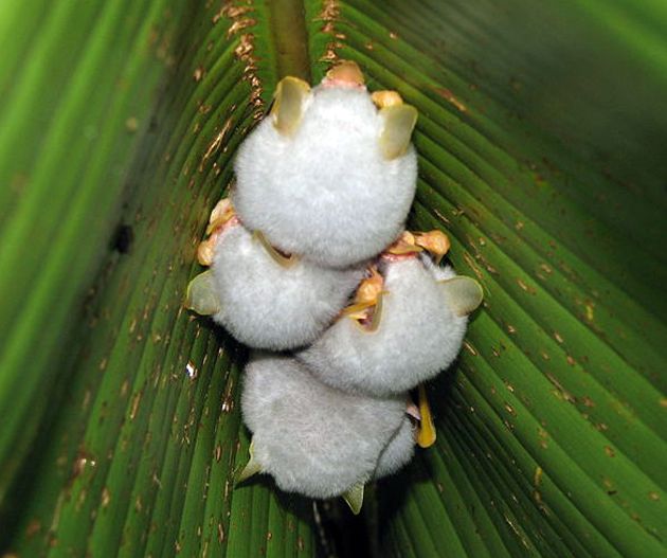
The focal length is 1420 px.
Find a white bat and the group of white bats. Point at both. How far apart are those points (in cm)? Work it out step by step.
White bat: at (329, 171), depth ≈ 29.0 cm
Group of white bats: at (332, 287), depth ≈ 31.2 cm
Difference in the image plane ≈ 2.4 cm
Depth difference = 31.2 - 29.0 = 2.2 cm
Total distance = √(difference in the image plane² + depth difference²) = √(2.4² + 2.2²) = 3.3 cm
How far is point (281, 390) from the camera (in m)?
0.337
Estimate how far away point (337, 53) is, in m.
0.326
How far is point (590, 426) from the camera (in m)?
0.318
